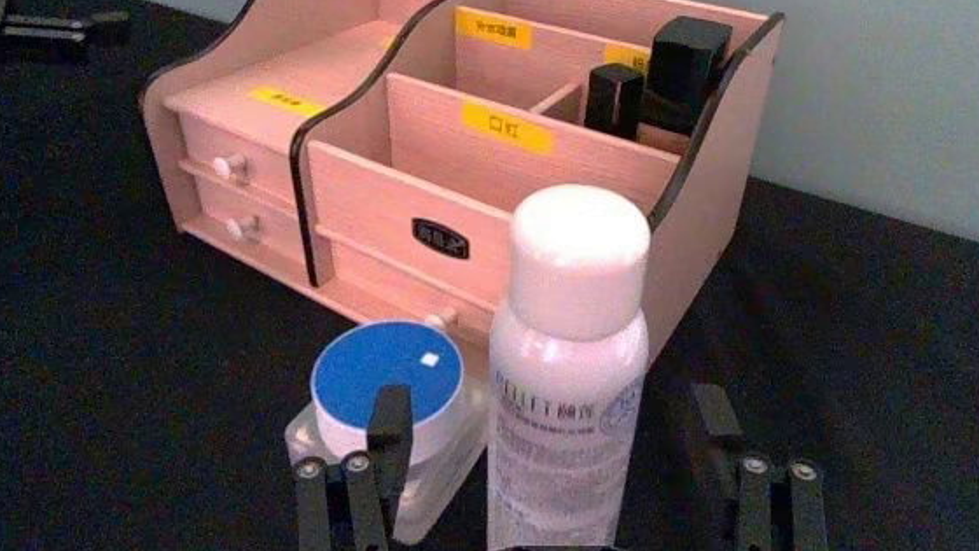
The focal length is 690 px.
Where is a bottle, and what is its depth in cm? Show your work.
Location: (567, 355)
Opposite edges: (489, 367), (643, 370)
Apparent span = √((643 - 489)² + (370 - 367)²) = 154 px
Physical span ≈ 4.0 cm
Depth = focal length × physical span / apparent span = 690 × 4.0 / 154 = 17.9 cm
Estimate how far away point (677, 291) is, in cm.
32.5
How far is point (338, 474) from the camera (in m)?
0.14
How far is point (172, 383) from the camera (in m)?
0.31
